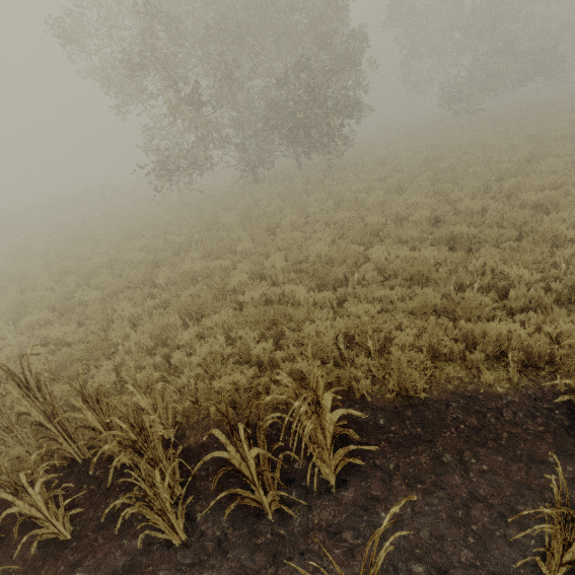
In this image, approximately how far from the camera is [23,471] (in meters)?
3.42

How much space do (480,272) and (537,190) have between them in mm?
6201

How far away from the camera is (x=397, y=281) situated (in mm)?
6855

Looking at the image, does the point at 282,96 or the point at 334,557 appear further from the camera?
the point at 282,96

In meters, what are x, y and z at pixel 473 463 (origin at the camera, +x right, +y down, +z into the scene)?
(2.07, 1.97, 3.64)

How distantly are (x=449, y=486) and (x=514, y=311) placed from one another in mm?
3332

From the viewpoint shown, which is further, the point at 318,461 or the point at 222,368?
the point at 222,368

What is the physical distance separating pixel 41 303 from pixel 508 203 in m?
13.4

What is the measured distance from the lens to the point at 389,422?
14.1 feet

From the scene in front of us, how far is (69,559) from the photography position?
143 inches

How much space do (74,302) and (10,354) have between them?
2.47m

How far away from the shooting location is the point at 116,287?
9157 millimetres

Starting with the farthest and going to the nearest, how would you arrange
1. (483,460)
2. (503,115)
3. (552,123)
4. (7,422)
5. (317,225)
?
(503,115) → (552,123) → (317,225) → (7,422) → (483,460)

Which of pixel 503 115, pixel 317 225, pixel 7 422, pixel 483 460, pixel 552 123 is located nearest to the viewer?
pixel 483 460

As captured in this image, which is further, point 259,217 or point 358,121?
point 358,121

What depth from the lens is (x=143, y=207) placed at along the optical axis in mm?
22670

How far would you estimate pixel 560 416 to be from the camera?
3.90m

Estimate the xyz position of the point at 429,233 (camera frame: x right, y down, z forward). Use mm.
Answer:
(3968, -1509, 9047)

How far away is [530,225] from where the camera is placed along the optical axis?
7755mm

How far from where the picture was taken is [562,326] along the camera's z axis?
172 inches

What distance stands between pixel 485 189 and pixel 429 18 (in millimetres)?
25386
